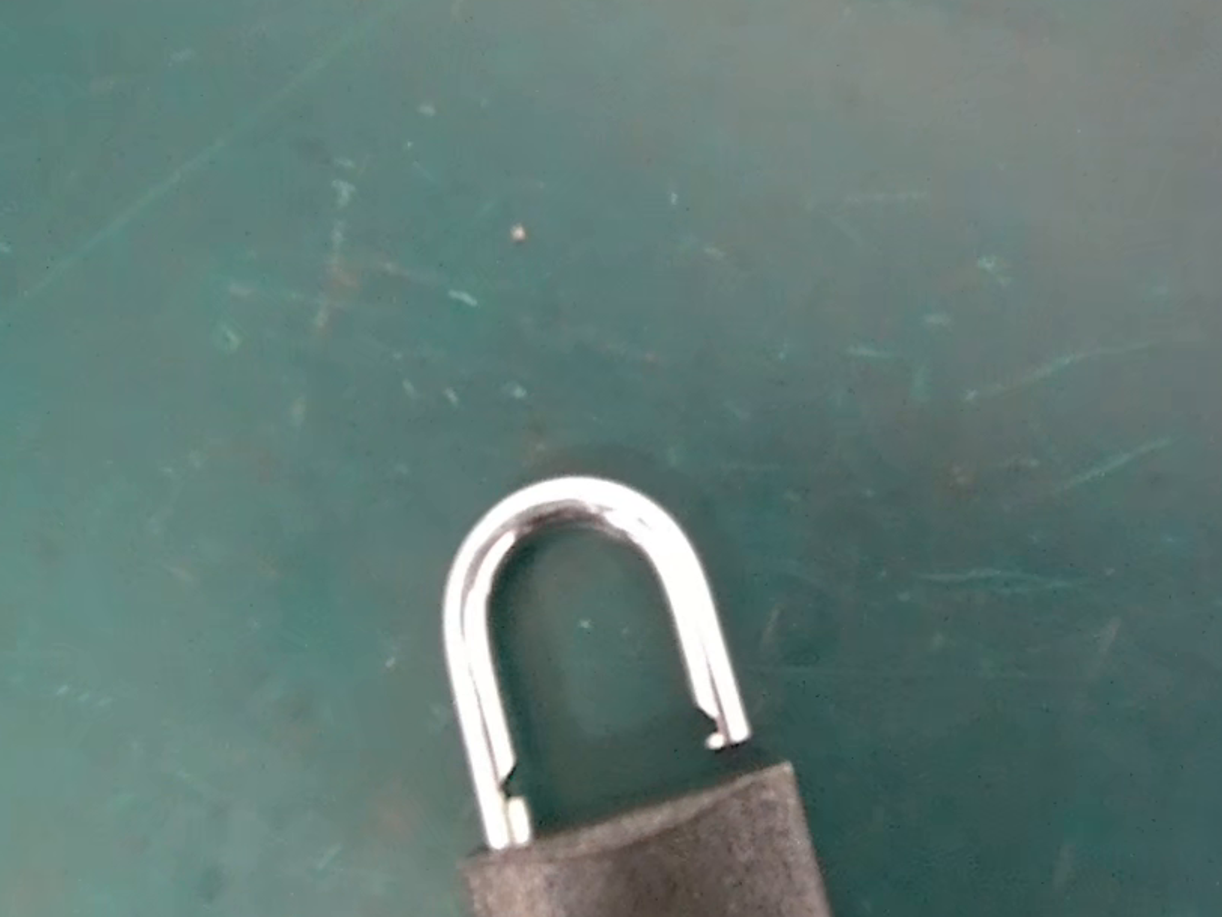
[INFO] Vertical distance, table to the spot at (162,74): 0 mm
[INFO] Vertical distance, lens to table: 103 mm
